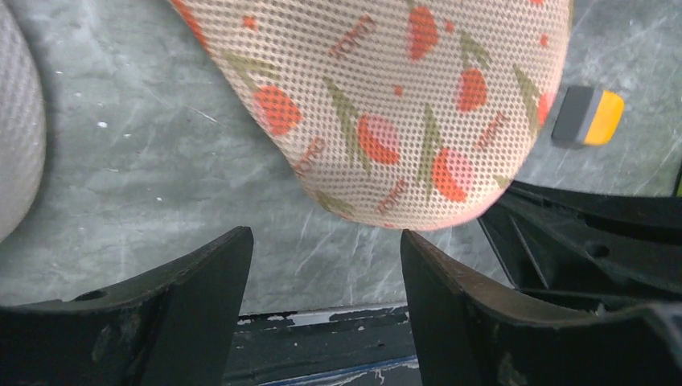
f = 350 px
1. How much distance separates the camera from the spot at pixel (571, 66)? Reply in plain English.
In this image, the depth of the spot at pixel (571, 66) is roughly 10.6 inches.
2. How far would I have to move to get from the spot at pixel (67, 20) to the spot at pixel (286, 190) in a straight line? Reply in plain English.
As the crow flies, the spot at pixel (67, 20) to the spot at pixel (286, 190) is 5.0 inches.
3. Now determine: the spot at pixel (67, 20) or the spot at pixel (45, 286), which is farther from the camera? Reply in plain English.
Of the spot at pixel (67, 20) and the spot at pixel (45, 286), the one farther from the camera is the spot at pixel (45, 286).
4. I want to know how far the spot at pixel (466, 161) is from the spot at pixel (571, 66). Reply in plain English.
The distance separating the spot at pixel (466, 161) and the spot at pixel (571, 66) is roughly 6.8 inches.
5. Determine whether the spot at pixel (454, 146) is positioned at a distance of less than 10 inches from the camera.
Yes
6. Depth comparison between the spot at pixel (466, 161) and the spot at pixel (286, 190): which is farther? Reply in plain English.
Looking at the spot at pixel (466, 161) and the spot at pixel (286, 190), the one further back is the spot at pixel (286, 190).
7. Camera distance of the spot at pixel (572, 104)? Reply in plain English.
The distance between the lens and the spot at pixel (572, 104) is 10.8 inches.
